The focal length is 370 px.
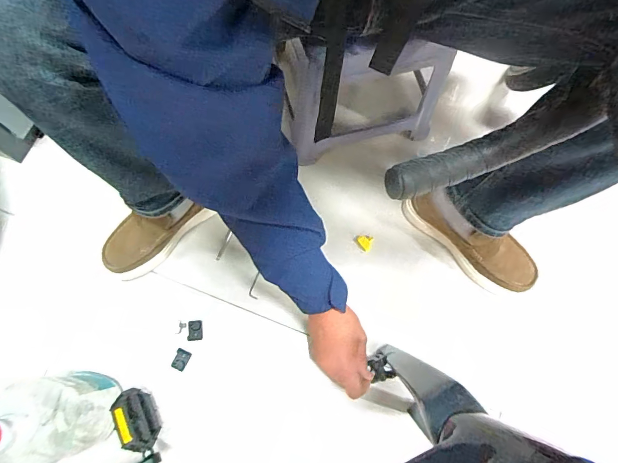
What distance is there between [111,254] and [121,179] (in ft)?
0.776

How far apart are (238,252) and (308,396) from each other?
0.304 metres

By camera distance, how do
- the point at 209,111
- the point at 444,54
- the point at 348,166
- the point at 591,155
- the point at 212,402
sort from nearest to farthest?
the point at 209,111 → the point at 591,155 → the point at 444,54 → the point at 212,402 → the point at 348,166

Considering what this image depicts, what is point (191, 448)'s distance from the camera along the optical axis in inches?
24.41

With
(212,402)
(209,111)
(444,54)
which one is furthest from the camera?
(212,402)

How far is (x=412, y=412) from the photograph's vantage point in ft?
2.083

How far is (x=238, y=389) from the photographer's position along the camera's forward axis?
68.7 centimetres

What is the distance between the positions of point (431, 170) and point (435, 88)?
437mm

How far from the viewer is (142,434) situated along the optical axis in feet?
1.773

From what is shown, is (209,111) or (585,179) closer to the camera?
(209,111)

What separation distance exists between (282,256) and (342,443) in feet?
1.311

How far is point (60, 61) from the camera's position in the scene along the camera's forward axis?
289 mm

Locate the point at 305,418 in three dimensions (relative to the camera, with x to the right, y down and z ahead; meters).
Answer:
(-0.008, 0.344, 0.679)

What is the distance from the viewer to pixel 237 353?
70.9 cm

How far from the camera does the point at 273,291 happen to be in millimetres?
708

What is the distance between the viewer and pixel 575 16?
0.379 metres

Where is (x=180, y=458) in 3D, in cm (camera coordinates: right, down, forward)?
(-21.5, 38.0, 60.7)

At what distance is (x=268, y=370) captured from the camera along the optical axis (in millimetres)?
716

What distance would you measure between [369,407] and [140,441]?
38.2 centimetres

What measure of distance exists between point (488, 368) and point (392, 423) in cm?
19.0

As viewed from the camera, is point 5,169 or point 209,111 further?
point 5,169

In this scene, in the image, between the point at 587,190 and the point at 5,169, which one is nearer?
the point at 587,190

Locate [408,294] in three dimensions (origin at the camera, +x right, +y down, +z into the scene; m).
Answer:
(0.192, 0.123, 0.730)
